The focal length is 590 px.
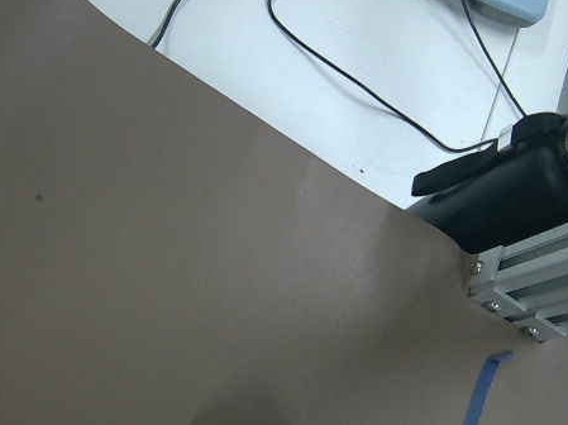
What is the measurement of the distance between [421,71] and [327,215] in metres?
0.295

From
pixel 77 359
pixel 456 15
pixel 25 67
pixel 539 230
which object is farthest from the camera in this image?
pixel 456 15

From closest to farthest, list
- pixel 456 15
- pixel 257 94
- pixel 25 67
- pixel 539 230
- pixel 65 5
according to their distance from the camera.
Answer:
pixel 25 67 → pixel 65 5 → pixel 539 230 → pixel 257 94 → pixel 456 15

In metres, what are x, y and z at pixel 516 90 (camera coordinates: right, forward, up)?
(0.246, 0.645, 0.129)

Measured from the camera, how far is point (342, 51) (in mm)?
564

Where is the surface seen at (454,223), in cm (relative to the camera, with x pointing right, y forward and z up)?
(11.7, 41.2, -0.8)

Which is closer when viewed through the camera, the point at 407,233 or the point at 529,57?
the point at 407,233

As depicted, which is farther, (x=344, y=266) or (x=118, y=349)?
(x=344, y=266)

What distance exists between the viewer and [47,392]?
10.50 inches

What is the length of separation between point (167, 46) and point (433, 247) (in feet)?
0.884

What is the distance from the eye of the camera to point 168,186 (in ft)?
1.078

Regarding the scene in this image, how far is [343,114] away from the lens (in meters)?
0.539

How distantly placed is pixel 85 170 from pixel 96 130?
0.025 metres

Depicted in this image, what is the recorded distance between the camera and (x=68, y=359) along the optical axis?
10.86 inches

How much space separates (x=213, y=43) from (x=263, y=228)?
230 mm

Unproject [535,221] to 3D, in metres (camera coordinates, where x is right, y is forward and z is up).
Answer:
(0.153, 0.364, -0.006)

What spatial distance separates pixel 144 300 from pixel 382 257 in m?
0.151

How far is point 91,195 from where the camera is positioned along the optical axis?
30.9 cm

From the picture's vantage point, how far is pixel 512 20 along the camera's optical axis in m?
0.657

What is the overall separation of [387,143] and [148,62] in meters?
0.265

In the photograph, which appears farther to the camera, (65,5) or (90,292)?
(65,5)

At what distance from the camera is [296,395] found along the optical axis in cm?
31.6

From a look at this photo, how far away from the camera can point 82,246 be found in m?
0.298
